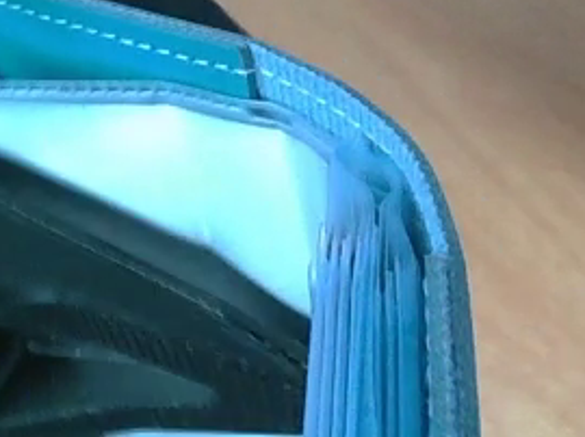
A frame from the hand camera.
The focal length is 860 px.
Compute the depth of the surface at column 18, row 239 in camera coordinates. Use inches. 4.3in
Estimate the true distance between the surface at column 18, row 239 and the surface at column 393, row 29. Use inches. 14.2in
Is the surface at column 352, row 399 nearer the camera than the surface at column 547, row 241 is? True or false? true
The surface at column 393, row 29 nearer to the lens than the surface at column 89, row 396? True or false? false
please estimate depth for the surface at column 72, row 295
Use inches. 4.2in
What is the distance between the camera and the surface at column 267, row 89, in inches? 4.2in
